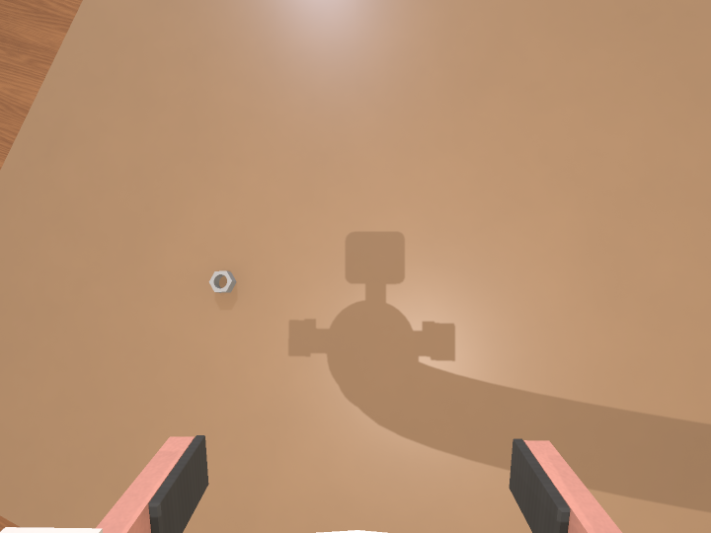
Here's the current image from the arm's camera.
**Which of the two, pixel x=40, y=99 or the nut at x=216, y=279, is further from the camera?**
Pixel x=40, y=99.

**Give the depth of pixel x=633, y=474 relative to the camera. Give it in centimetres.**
29.3 centimetres or so.

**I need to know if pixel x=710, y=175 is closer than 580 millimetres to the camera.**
yes

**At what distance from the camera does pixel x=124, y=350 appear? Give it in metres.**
About 0.356 metres from the camera.

